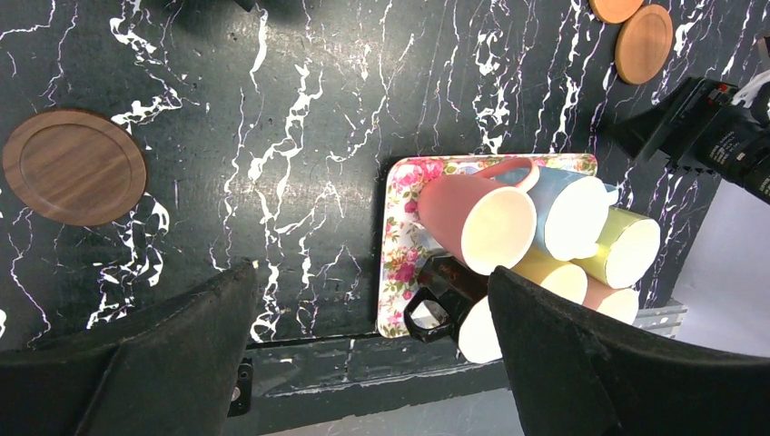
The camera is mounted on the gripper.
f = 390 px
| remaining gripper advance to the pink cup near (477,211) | 14 centimetres |
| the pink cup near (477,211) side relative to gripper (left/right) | Right |
